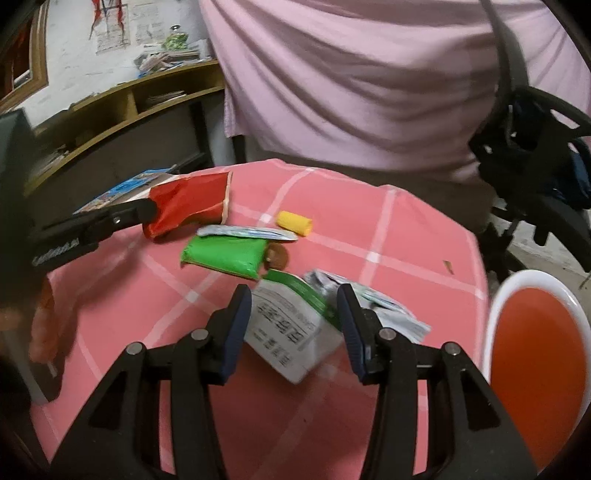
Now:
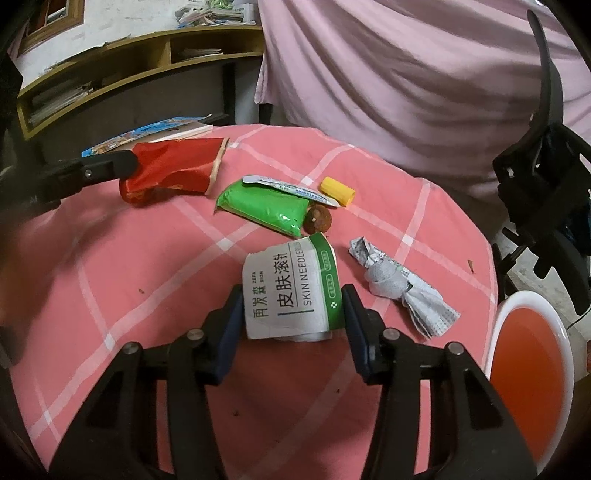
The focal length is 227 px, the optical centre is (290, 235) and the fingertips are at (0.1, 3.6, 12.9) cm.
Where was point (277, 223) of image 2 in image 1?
[234, 269]
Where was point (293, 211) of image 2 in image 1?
[249, 255]
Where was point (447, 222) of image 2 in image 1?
[416, 227]
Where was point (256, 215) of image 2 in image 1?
[215, 265]
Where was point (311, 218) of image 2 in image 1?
[266, 259]
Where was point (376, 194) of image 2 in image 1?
[336, 216]
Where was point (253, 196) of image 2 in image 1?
[210, 247]
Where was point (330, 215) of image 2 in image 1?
[286, 251]
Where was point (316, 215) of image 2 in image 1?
[270, 254]
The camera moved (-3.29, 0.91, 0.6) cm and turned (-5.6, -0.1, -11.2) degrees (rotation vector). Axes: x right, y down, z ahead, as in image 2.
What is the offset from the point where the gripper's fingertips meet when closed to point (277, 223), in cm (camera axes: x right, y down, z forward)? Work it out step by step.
In image 1: (234, 269)
Lens distortion: small
Corrected for the turn = (234, 269) rotated by (5.6, 0.1, 11.2) degrees = (231, 235)
Disparity in x = 231 - 277 = -46 px
Pixels from centre = 231 - 290 = -59 px
Depth = (focal length · move right - pixels from centre · move ahead) / disparity = (227 · (-3.29) - (-59) · 0.6) / (-46) = (-746.83 - (-35.4)) / (-46) = -711.43 / (-46) = 15.5 cm
Right of the camera = (x - centre x) · depth / focal length = (277 - 290) · 15.5 / 227 = -0.9 cm
Down from the camera = (y - centre y) · depth / focal length = (223 - 235) · 15.5 / 227 = -0.8 cm
Offset = (right, down, depth) - fingertips = (-0.9, -0.8, 15.5) - (0.1, 3.6, 12.9) = (-1.0, -4.4, 2.6) cm
Between the fingers? no
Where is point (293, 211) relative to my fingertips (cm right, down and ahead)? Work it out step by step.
In image 1: (249, 255)
Lens distortion: small
Corrected for the turn = (249, 255) rotated by (5.6, 0.1, 11.2) degrees = (249, 225)
Disparity in x = 249 - 293 = -44 px
Pixels from centre = 249 - 290 = -41 px
Depth = (focal length · move right - pixels from centre · move ahead) / disparity = (227 · (-3.29) - (-41) · 0.6) / (-44) = (-746.83 - (-24.6)) / (-44) = -722.23 / (-44) = 16.4 cm
Right of the camera = (x - centre x) · depth / focal length = (293 - 290) · 16.4 / 227 = 0.2 cm
Down from the camera = (y - centre y) · depth / focal length = (211 - 235) · 16.4 / 227 = -1.7 cm
Offset = (right, down, depth) - fingertips = (0.2, -1.7, 16.4) - (0.1, 3.6, 12.9) = (0.1, -5.3, 3.5) cm
Between the fingers? no
